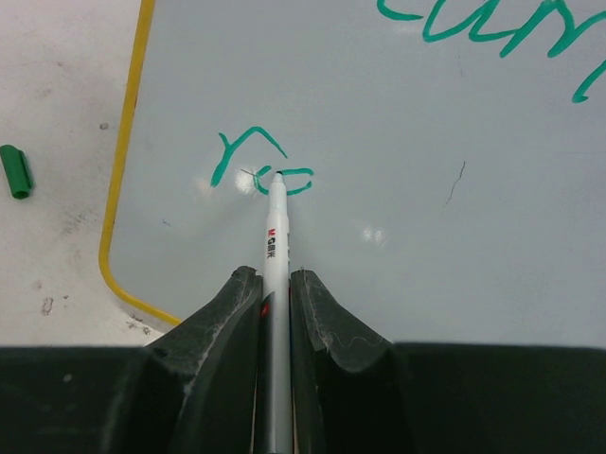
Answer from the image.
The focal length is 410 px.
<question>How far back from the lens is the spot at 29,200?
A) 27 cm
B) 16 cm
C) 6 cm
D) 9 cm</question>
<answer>A</answer>
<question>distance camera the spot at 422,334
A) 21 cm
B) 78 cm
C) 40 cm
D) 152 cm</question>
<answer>A</answer>
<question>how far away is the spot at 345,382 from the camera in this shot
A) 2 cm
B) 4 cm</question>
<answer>B</answer>
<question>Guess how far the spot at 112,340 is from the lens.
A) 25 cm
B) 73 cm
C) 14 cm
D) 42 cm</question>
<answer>A</answer>
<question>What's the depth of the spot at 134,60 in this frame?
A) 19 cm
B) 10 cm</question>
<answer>A</answer>
